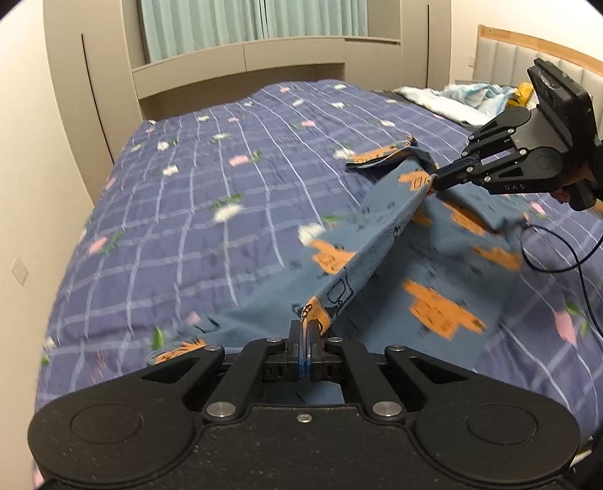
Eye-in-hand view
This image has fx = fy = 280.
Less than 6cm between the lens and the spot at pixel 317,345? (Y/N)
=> N
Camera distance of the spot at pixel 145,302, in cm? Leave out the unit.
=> 29.4
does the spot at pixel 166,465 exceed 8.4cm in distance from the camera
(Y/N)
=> N
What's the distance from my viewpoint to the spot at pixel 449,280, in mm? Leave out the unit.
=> 288
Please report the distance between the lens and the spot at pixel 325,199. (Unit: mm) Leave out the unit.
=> 439
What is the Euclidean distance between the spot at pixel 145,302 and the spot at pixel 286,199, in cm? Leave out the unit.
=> 26.2
